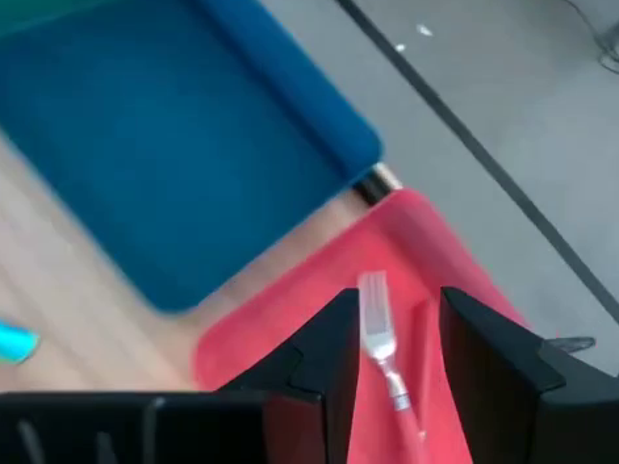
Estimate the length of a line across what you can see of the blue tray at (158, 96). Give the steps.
Physical size: about 18.9 cm
Edge pixels: (58, 193), (267, 13)
Size in the image = sqrt((267 - 58)^2 + (193 - 13)^2) = 276 px
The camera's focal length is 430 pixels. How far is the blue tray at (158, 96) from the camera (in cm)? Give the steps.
Depth = focal length * physical size / size in the image = 430 * 18.9 / 276 = 29.4 cm
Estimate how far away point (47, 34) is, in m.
0.307
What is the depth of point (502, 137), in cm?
168.1
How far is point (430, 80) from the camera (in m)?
1.631
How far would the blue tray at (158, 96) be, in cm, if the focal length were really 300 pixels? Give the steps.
Depth = focal length * physical size / size in the image = 300 * 18.9 / 276 = 20.5 cm
